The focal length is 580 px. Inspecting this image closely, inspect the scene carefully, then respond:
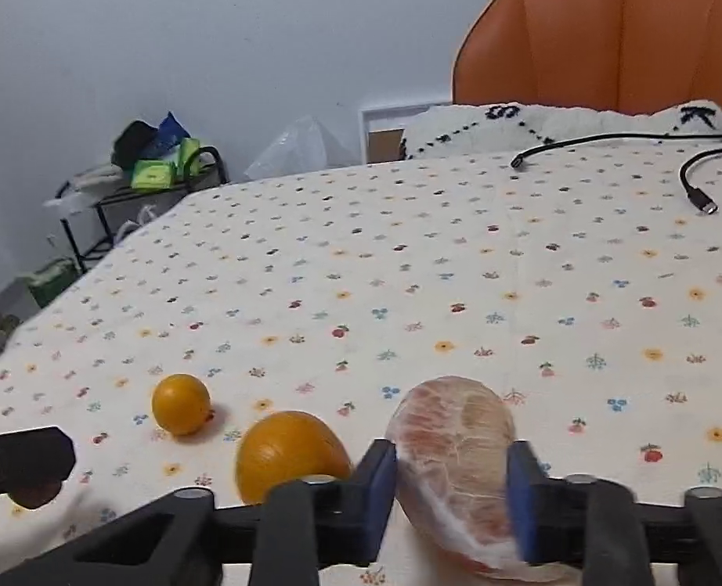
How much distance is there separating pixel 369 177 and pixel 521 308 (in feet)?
0.780

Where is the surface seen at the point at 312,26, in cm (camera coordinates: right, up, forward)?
(-16.5, 77.9, 159.5)

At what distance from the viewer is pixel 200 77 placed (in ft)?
5.776

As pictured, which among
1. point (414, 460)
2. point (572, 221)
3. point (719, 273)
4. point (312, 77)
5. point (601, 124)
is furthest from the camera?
point (312, 77)

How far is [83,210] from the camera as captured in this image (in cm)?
186.4

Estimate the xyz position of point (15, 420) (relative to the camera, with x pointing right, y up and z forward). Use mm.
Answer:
(-191, -65, 273)

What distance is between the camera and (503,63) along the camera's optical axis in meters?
0.810

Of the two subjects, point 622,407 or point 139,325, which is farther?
point 139,325

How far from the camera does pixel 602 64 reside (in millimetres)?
768

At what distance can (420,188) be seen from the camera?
1.396 ft

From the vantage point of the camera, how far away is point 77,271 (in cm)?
200.5

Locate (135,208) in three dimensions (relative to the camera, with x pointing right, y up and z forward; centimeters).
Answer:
(-78.9, 29.2, 191.4)

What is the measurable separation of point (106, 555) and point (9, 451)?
0.101 m

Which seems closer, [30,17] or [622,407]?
[622,407]

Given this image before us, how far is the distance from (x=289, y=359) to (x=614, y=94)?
72.6 cm

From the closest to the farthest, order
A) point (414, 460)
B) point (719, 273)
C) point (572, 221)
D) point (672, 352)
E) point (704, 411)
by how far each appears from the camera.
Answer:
point (414, 460) < point (704, 411) < point (672, 352) < point (719, 273) < point (572, 221)

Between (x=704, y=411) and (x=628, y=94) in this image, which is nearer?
(x=704, y=411)

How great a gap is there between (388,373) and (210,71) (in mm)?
1750

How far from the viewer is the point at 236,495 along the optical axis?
7.80 inches

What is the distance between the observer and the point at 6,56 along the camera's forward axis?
1881 mm

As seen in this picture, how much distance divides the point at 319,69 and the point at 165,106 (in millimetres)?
567

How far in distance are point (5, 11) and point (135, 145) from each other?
0.910 metres

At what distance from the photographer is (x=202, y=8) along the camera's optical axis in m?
1.639
